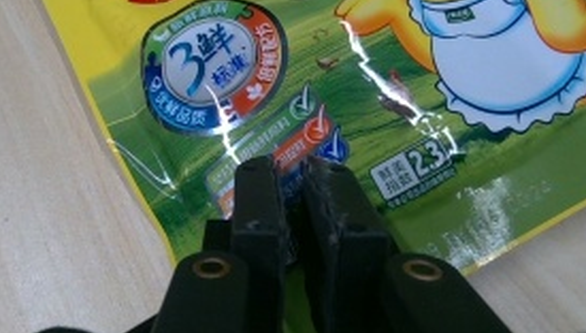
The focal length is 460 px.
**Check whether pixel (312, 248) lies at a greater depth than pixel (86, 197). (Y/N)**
N

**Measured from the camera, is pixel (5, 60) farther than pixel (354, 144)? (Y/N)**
Y

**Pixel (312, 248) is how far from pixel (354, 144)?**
3.3 centimeters

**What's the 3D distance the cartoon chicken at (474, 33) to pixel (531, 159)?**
3.4 centimeters

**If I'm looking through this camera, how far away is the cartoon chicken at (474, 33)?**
12.1 centimeters

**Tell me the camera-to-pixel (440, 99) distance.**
11.3 centimeters

